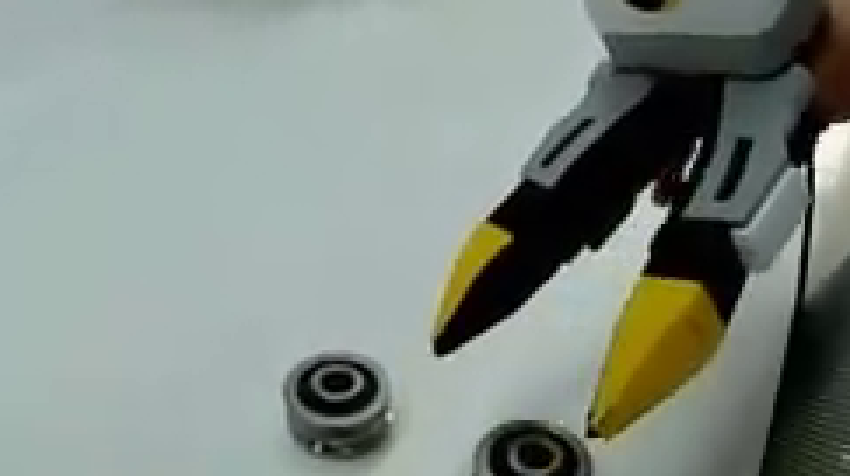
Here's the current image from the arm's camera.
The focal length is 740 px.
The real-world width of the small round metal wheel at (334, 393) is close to 4 centimeters.
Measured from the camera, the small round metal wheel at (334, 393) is 27 centimeters away.
